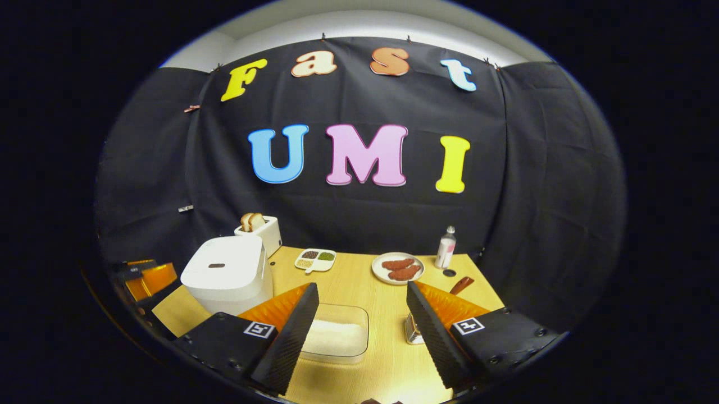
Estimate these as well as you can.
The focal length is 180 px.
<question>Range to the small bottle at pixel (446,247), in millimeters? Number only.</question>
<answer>602</answer>
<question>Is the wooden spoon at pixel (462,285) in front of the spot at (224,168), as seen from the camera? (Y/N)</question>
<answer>Y</answer>
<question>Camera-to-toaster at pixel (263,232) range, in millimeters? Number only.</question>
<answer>658</answer>
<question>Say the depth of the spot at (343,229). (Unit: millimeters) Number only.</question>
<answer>858</answer>
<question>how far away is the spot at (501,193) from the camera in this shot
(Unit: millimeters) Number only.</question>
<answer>796</answer>
